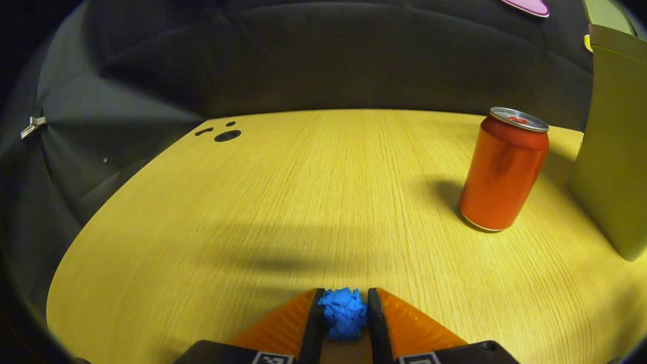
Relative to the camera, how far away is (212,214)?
23.1 centimetres

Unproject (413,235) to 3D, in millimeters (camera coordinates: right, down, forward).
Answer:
(77, 52, 188)

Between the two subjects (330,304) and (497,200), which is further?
(497,200)

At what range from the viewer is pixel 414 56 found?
358mm

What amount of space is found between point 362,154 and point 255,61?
30.0 centimetres

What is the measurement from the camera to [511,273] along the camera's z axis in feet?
0.438

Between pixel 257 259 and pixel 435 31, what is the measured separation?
472 millimetres

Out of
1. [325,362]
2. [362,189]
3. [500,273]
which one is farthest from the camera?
[362,189]

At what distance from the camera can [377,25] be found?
1.055ft

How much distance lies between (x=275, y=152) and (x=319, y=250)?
0.678 ft

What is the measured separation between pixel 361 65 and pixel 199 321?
47.2 centimetres

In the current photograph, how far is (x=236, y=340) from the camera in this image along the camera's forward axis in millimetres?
73

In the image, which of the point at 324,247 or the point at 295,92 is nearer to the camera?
the point at 324,247

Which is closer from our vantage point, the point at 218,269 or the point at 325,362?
the point at 325,362

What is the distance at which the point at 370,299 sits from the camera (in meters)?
0.122

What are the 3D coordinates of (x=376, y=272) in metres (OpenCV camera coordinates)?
(0.038, 0.075, 0.159)

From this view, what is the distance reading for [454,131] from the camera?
0.375 meters

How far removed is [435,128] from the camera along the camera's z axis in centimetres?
39.2

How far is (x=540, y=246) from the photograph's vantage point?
5.77 inches

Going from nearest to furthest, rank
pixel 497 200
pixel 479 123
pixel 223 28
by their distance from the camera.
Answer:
pixel 497 200
pixel 223 28
pixel 479 123

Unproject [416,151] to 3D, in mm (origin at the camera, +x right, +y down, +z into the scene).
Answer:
(132, -50, 318)

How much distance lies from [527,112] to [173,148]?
769mm

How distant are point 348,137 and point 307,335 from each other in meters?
0.332
